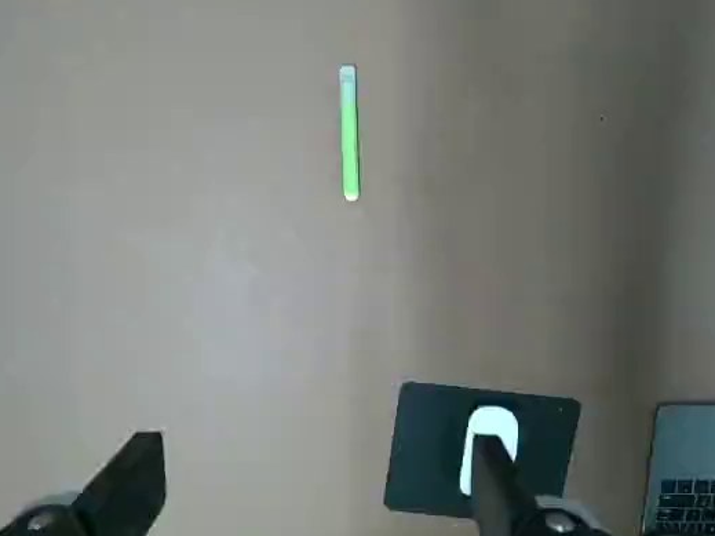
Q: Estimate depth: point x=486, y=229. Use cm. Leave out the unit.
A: 57.0
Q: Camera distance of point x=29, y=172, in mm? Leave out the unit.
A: 552
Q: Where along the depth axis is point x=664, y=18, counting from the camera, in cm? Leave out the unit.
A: 53.3
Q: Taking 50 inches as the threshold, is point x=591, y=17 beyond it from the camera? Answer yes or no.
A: no
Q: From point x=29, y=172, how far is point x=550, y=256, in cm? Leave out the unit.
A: 55.9
